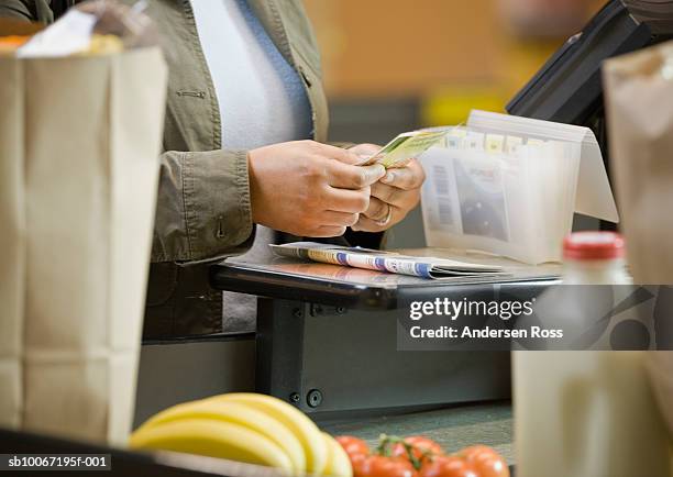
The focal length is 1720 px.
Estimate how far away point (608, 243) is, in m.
1.23
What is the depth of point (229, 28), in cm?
204.7
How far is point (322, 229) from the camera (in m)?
1.86
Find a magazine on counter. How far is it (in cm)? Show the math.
Position in the image: (387, 262)
Edge pixels: (271, 246), (508, 273)
Span in the image = sqrt((508 - 271)**2 + (273 - 246)**2) = 239 px
Physical span ~ 23.8 cm
Depth = focal length * physical span / span in the image = 1720 * 23.8 / 239 = 171.3 cm
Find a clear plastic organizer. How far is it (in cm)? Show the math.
Position in the image: (512, 186)
Edge pixels: (422, 197), (605, 177)
Span in the image = sqrt((605 - 422)**2 + (197 - 177)**2) = 184 px
Physical span ~ 20.1 cm
Depth = focal length * physical span / span in the image = 1720 * 20.1 / 184 = 187.9 cm
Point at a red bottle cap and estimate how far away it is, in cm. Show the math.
Position in the image: (593, 246)
Edge pixels: (563, 246), (622, 245)
Span in the image = sqrt((622 - 563)**2 + (246 - 245)**2) = 59 px
Physical span ~ 4.2 cm
Depth = focal length * physical span / span in the image = 1720 * 4.2 / 59 = 122.4 cm
